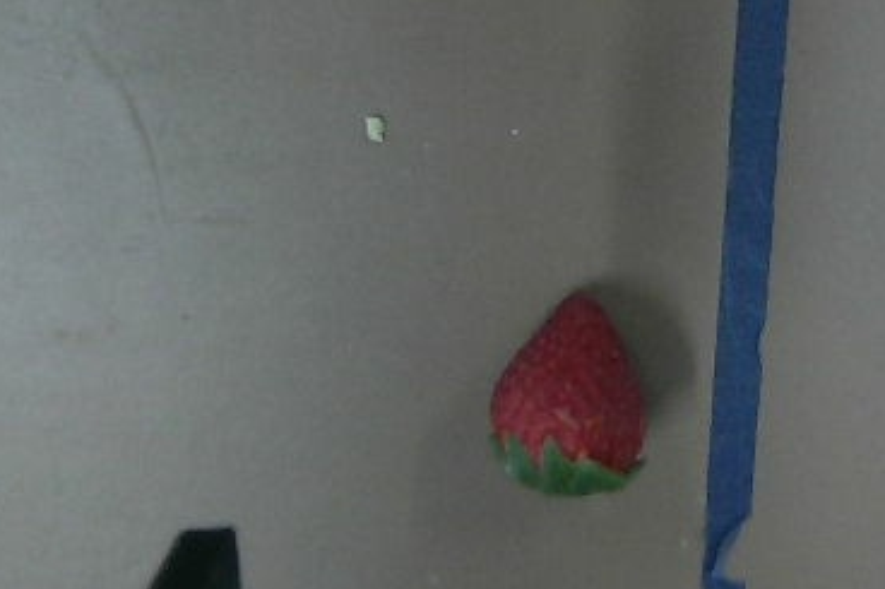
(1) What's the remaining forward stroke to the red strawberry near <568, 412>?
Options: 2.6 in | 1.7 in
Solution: 1.7 in
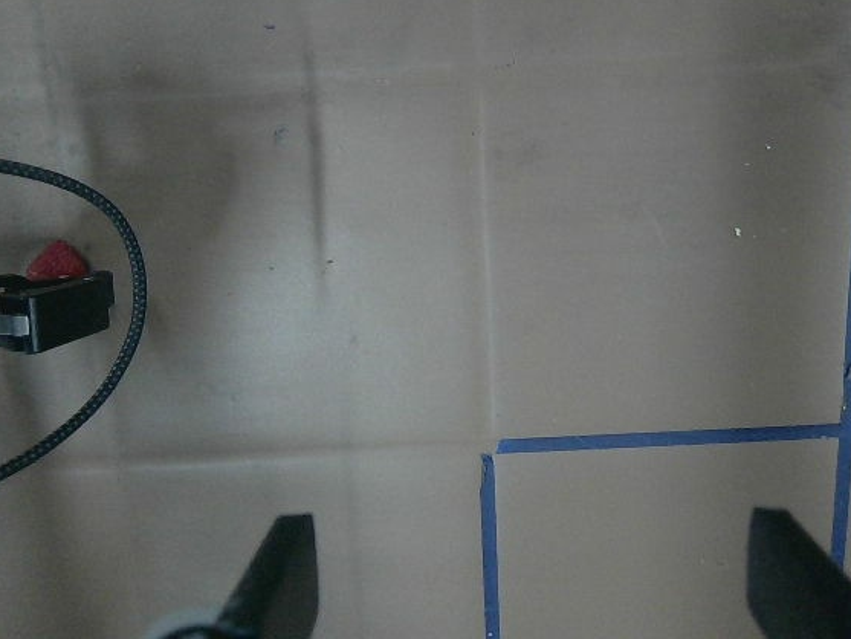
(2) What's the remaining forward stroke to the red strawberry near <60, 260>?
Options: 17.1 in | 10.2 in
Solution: 10.2 in
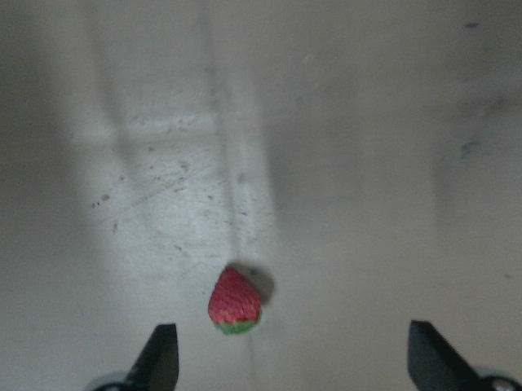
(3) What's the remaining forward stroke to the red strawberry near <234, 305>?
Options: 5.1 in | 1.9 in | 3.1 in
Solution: 1.9 in
